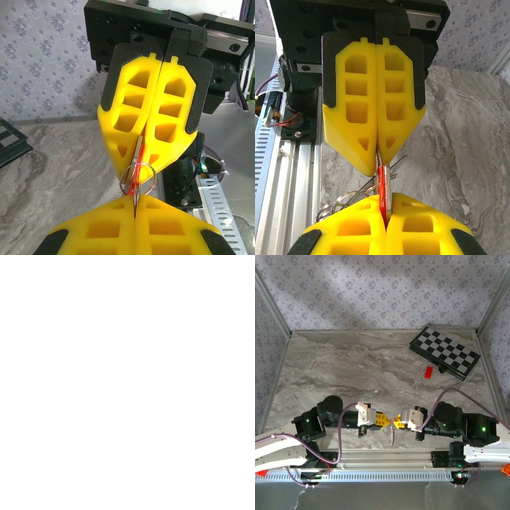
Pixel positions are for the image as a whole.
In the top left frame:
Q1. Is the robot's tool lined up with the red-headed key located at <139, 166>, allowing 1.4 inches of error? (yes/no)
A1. Yes.

